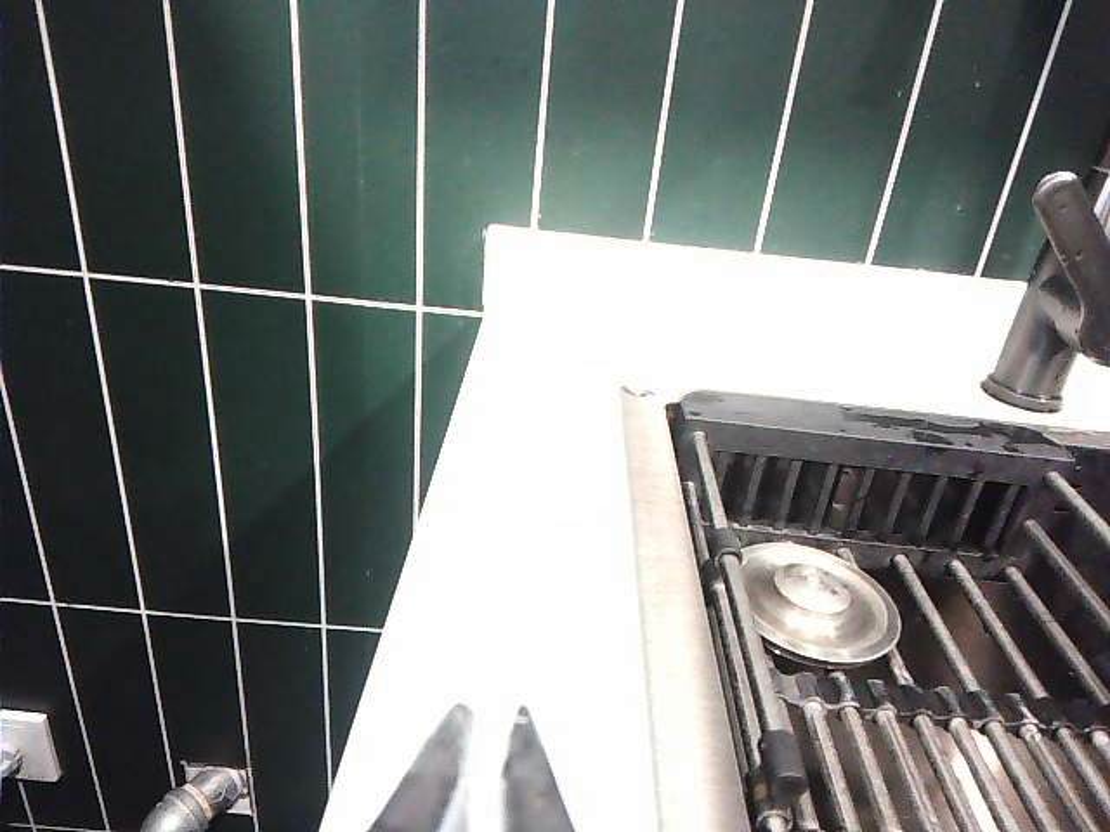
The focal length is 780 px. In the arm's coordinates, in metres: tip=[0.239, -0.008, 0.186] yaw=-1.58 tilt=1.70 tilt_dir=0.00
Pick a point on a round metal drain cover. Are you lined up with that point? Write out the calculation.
Round metal drain cover: at (821, 602)
Spot straight below the gripper: below the image
Offset right in the image ≈ 0.139 m
Offset up in the image ≈ 0.247 m
Image right, in the arm's axes = (cos(yaw), sin(yaw)) = (cos(-1.58), sin(-1.58)) = (-0.009, -1.000)
Image up, in the arm's axes = (-sin(yaw), cos(yaw)) = (1.000, -0.009)
Move = offset right × image right + offset up × image up = 0.139 × (-0.009, -1.000) + 0.247 × (1.000, -0.009) = (0.246, -0.141) m
New position = tip + move = (0.239, -0.008) + (0.246, -0.141) = (0.485, -0.149) m
Distance to move = √(0.246² + (-0.141)²) = 0.284 m
Lined up (within 0.02 m)? 0.284 ≥ 0.02, so no
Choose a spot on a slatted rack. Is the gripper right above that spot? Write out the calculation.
Slatted rack: at (902, 694)
Spot straight below the gripper: below the image
Offset right in the image ≈ 0.168 m
Offset up in the image ≈ 0.209 m
Image right, in the arm's axes = (cos(yaw), sin(yaw)) = (cos(-1.58), sin(-1.58)) = (-0.009, -1.000)
Image up, in the arm's axes = (-sin(yaw), cos(yaw)) = (1.000, -0.009)
Move = offset right × image right + offset up × image up = 0.168 × (-0.009, -1.000) + 0.209 × (1.000, -0.009) = (0.207, -0.170) m
New position = tip + move = (0.239, -0.008) + (0.207, -0.170) = (0.446, -0.178) m
Distance to move = √(0.207² + (-0.170)²) = 0.268 m
Lined up (within 0.02 m)? 0.268 ≥ 0.02, so no
